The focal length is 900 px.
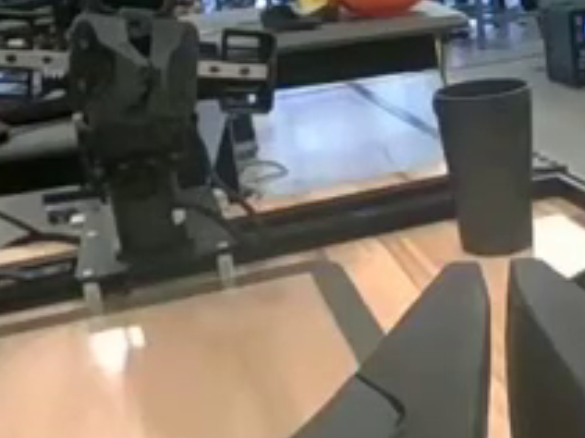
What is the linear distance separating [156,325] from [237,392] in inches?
5.48

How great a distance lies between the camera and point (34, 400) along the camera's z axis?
601mm

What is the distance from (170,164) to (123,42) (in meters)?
0.21

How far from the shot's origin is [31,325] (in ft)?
2.36

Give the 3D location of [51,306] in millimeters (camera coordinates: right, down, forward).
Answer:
(-188, 68, 756)

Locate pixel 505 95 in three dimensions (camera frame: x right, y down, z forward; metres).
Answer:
(0.163, -0.094, 0.666)

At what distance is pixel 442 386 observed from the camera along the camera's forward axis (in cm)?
7.3

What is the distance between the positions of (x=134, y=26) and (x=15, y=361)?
25.5 cm

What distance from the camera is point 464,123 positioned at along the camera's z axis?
682 mm

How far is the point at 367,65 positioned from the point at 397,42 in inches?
1.77

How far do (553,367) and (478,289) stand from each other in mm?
13

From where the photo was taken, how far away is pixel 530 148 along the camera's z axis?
69.5cm

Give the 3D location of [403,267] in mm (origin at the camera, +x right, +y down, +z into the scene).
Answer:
(89, 37, 708)

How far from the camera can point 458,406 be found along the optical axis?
0.07 meters

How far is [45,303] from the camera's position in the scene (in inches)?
29.81

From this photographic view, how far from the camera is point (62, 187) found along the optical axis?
1.06m

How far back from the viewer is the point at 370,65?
3.493ft

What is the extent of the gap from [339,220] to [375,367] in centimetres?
72.9
